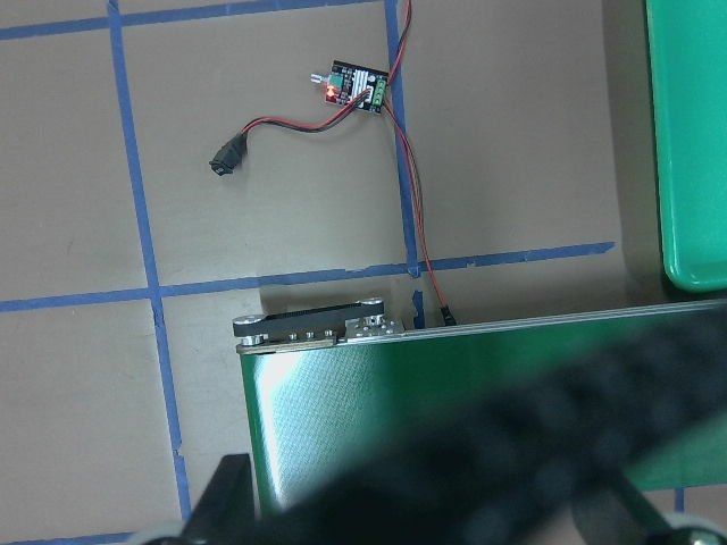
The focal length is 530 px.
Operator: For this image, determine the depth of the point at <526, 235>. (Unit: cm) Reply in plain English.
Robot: 48.7 centimeters or so.
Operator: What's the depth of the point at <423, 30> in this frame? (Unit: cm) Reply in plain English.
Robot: About 45.0 centimeters from the camera.
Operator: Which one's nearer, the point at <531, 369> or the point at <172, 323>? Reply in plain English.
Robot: The point at <531, 369> is the nearer one.
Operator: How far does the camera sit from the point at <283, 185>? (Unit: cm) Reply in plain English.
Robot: 47.5 centimeters.
